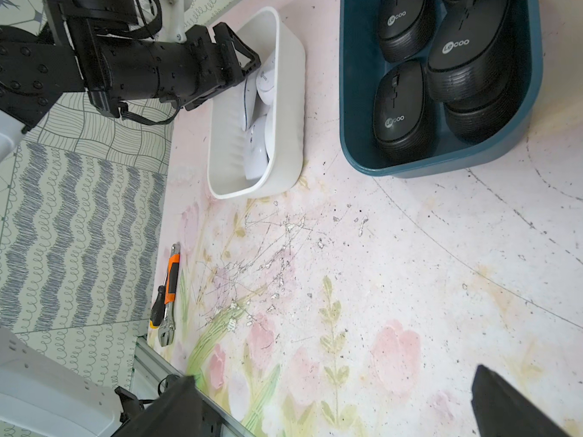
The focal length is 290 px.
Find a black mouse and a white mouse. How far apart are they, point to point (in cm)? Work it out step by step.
Black mouse: pixel (408, 4), depth ≈ 29.1 cm
White mouse: pixel (256, 161), depth ≈ 44.5 cm
Difference across the image ≈ 22.6 cm
Depth difference = 44.5 - 29.1 = 15.4 cm
Total distance = √(difference across the image² + depth difference²) = √(22.6² + 15.4²) = 27.3 cm
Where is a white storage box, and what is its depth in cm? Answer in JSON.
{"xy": [265, 33], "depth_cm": 42.6}
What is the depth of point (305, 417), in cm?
35.9
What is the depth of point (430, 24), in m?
0.29
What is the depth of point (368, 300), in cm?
32.0
